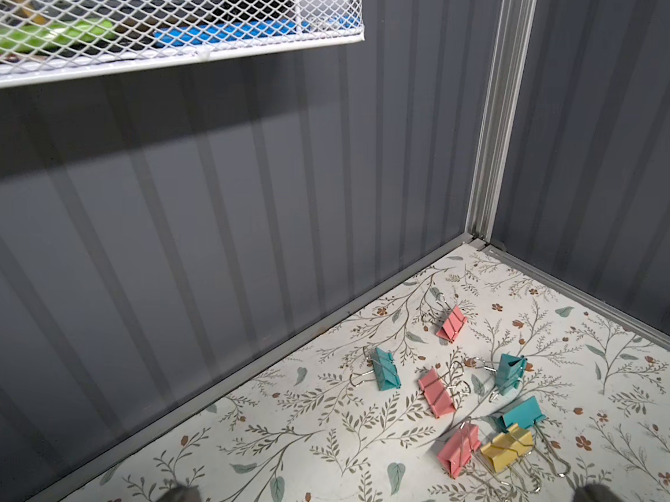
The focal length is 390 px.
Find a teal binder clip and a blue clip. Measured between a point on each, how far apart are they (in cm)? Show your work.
Teal binder clip: pixel (522, 413), depth ≈ 43.1 cm
Blue clip: pixel (387, 377), depth ≈ 47.0 cm
Offset across the image ≈ 15.1 cm
Depth offset = 47.0 - 43.1 = 3.9 cm
Total distance = √(offset across the image² + depth offset²) = √(15.1² + 3.9²) = 15.6 cm
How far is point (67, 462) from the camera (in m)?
0.411
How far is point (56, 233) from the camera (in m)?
0.315
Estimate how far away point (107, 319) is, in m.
0.373
